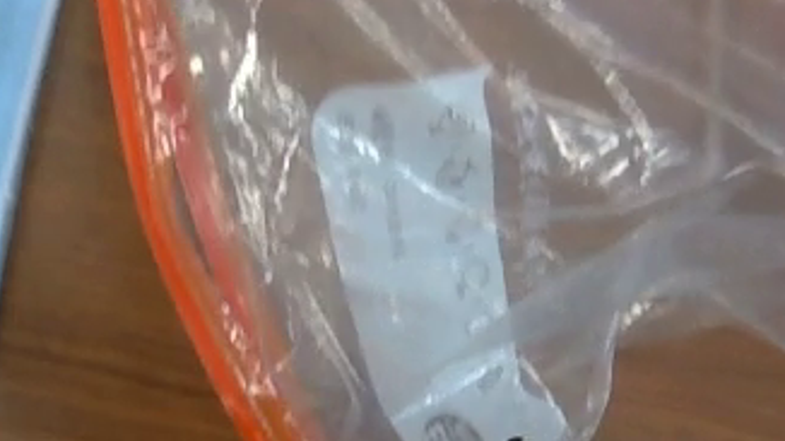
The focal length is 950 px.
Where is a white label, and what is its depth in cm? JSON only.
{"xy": [403, 153], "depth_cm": 28.1}
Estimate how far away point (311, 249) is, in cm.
28.2
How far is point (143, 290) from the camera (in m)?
0.278
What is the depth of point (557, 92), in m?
0.285
